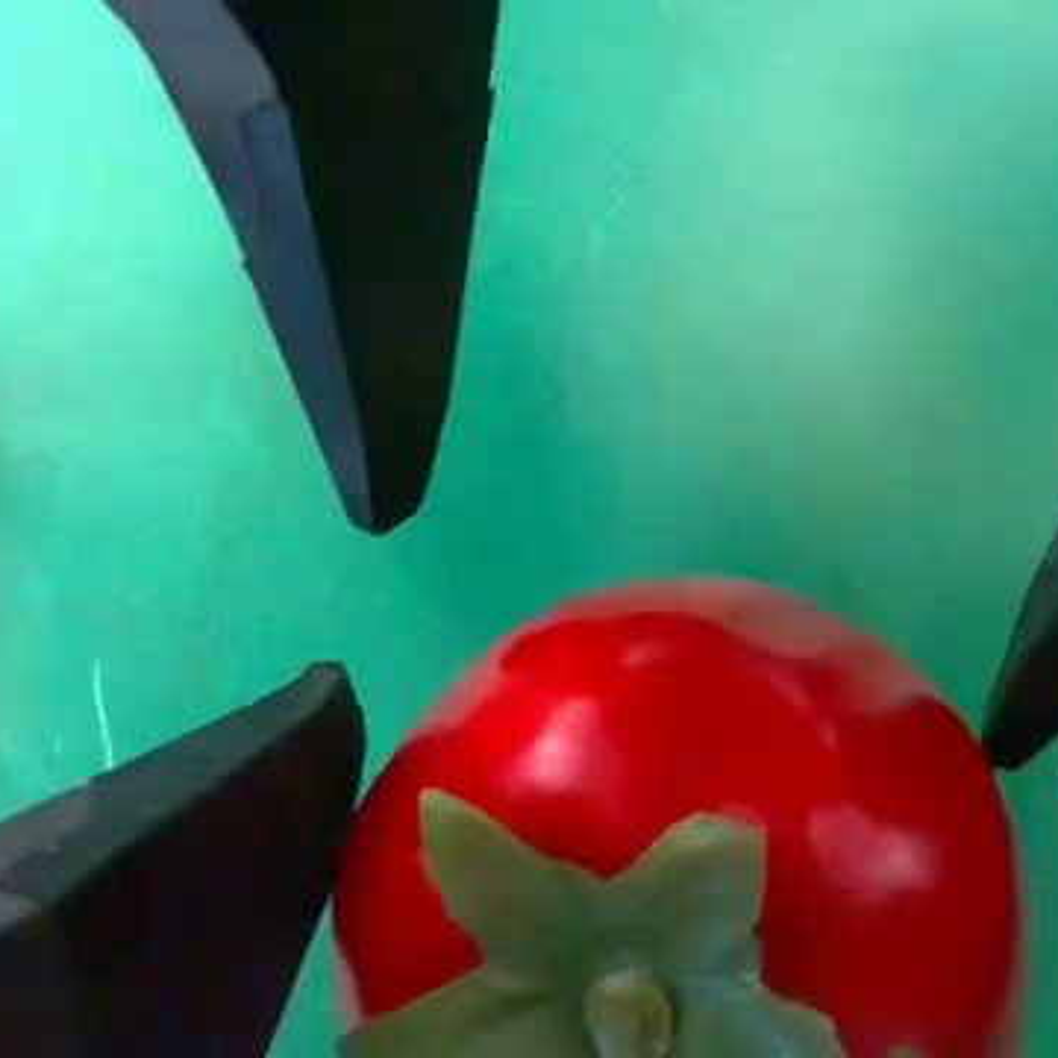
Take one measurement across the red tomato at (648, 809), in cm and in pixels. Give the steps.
True size ≈ 6.0 cm
Edge pixels: (368, 793), (1008, 831)
Size in the image = √((1008 − 368)² + (831 − 793)²) = 641 px
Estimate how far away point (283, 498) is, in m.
0.162
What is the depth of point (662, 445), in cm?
16.3
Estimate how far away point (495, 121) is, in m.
0.197
